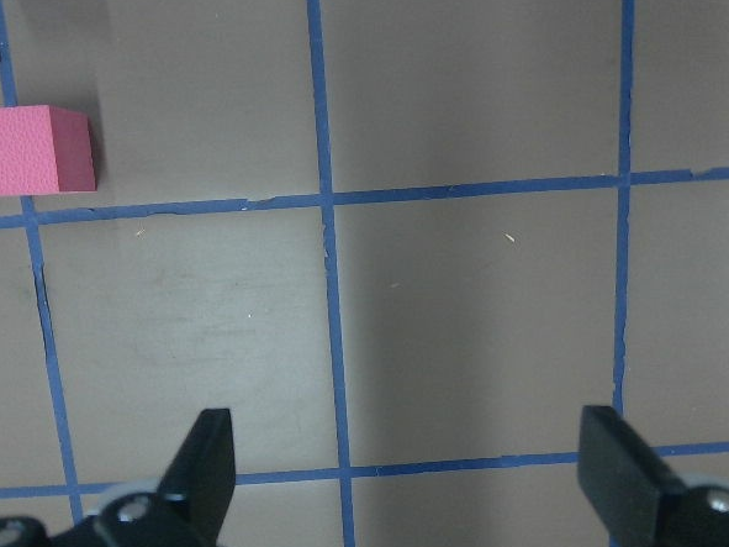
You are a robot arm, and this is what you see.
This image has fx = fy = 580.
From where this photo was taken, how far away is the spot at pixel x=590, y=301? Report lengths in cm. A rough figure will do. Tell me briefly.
48 cm from the camera.
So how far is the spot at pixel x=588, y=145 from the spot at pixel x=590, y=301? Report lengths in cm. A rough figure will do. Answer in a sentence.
It's about 13 cm.
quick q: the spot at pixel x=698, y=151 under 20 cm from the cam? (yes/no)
No
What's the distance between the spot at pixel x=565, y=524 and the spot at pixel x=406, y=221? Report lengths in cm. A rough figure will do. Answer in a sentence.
The distance is about 31 cm.
